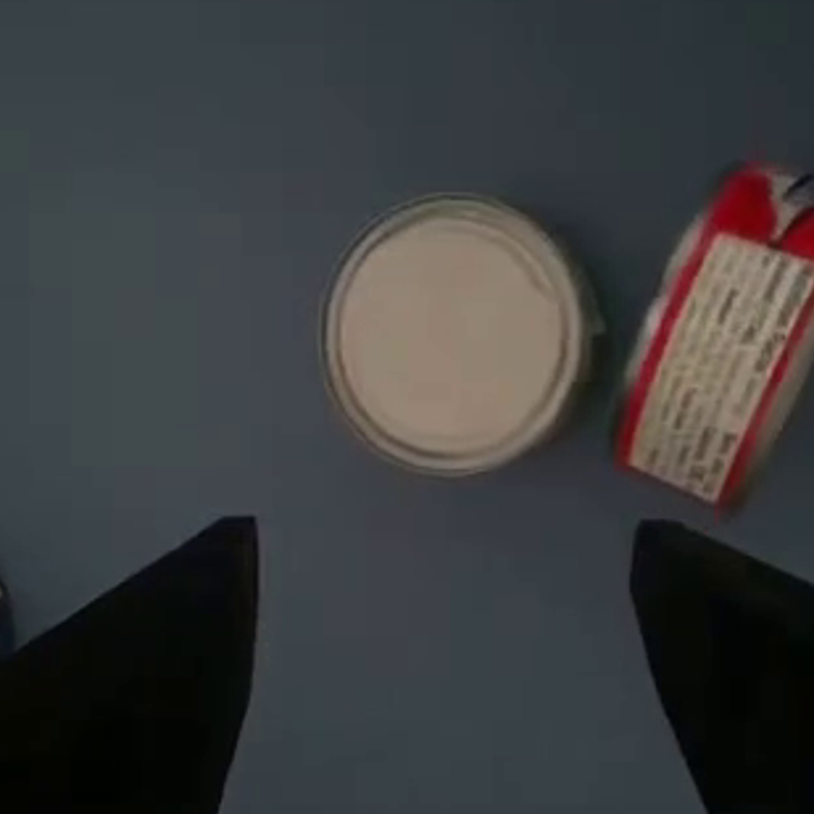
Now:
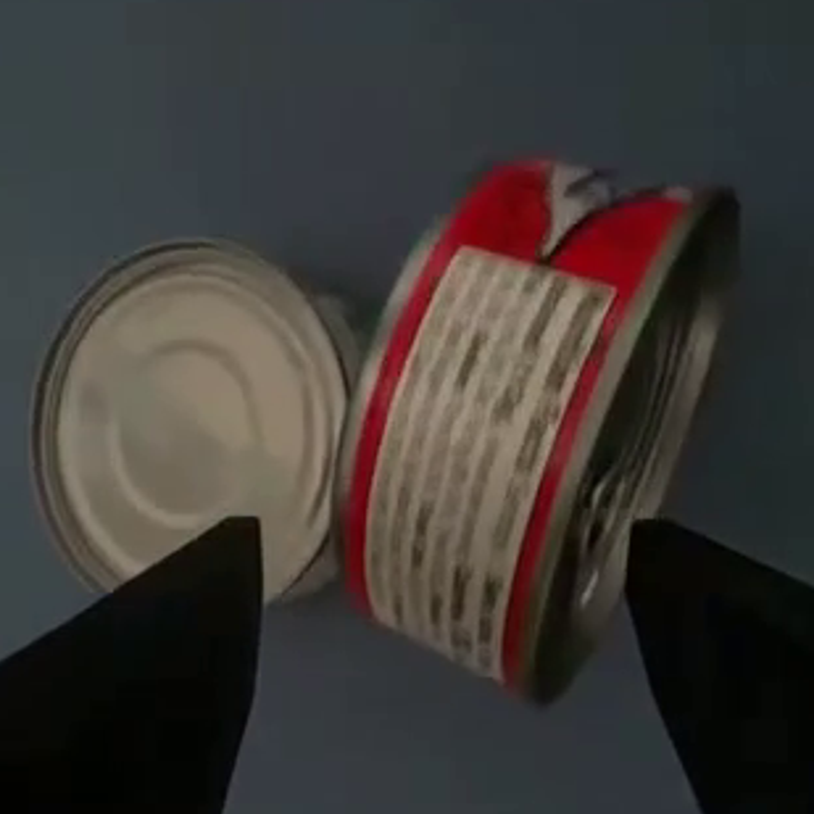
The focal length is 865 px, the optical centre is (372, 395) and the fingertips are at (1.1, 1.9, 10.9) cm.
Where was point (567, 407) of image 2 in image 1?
[790, 335]
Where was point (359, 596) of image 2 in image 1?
[624, 447]
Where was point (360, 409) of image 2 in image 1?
[649, 330]
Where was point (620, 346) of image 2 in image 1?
out of view
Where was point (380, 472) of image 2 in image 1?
[662, 369]
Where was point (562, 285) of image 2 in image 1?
[787, 261]
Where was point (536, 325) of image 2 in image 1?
[770, 285]
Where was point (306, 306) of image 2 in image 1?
[548, 246]
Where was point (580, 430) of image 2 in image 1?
[797, 349]
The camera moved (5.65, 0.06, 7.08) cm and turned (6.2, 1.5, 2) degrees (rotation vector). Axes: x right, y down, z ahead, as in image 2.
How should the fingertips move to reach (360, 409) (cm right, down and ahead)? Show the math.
In image 1: (649, 330)
Lens distortion: small
With the camera's turn undone = (649, 330) rotated by (-6.2, -1.5, -2) degrees = (623, 415)
Parallax in x = 623 - 360 = 263 px
Pixels from centre = 623 - 372 = 251 px
Depth = (focal length * move right - pixels from centre * move ahead) / parallax = (865 * 5.65 - 251 * 7.08) / 263 = (4887.25 - 1777.08) / 263 = 3110.17 / 263 = 11.8 cm
Right of the camera = (x - centre x) * depth / focal length = (360 - 372) * 11.8 / 865 = -0.2 cm
Down from the camera = (y - centre y) * depth / focal length = (409 - 395) * 11.8 / 865 = 0.2 cm
Offset = (right, down, depth) - fingertips = (-0.2, 0.2, 11.8) - (1.1, 1.9, 10.9) = (-1.3, -1.7, 0.9) cm
Would closing now pinch that exact spot? maybe
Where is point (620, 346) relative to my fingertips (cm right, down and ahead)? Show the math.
In image 1: out of view, so can't triangulate
Depth ≈ 9.8 cm
Right of the camera = (x - centre x) * depth / focal length = (620 - 372) * 9.8 / 865 = 2.8 cm
Down from the camera = (y - centre y) * depth / focal length = (346 - 395) * 9.8 / 865 = -0.6 cm
Offset = (right, down, depth) - fingertips = (2.8, -0.6, 9.8) - (1.1, 1.9, 10.9) = (1.7, -2.5, -1.1) cm
Would closing now pinch that exact spot? no
